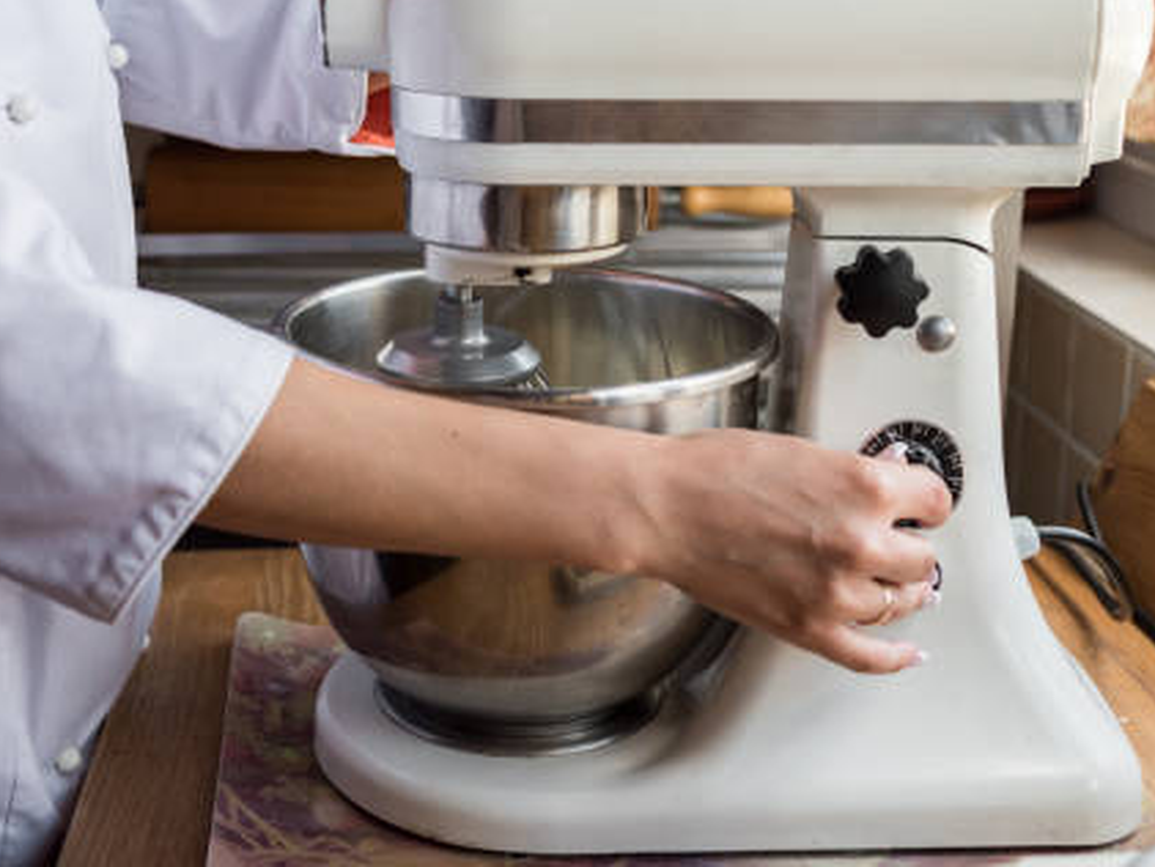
When you look at this picture and think about how far things are from the camera, which would you say is nearer, the spot at x=69, y=555 or the mixer base at pixel x=769, y=761?
The spot at x=69, y=555.
How far off is the stainless steel mixing bowl from whoever took this picture?
Roughly 106.6 centimetres.
How distant is the mixer base at pixel x=769, y=761 from the spot at x=69, y=555?
Roughly 34.3 centimetres.
How far from the stainless steel mixing bowl at pixel x=530, y=610 is the spot at x=720, y=489?
Roughly 11.9 centimetres.
What's the z-distance of the mixer dial at pixel x=923, y=451 from the camera?
Roughly 109.7 centimetres.
what is distance of the white stand mixer to the camera
Roughly 107.5 centimetres.
Range to the spot at x=720, y=489?
Roughly 99.4 centimetres.
The spot at x=451, y=75 — depth?
Roughly 102.1 centimetres.
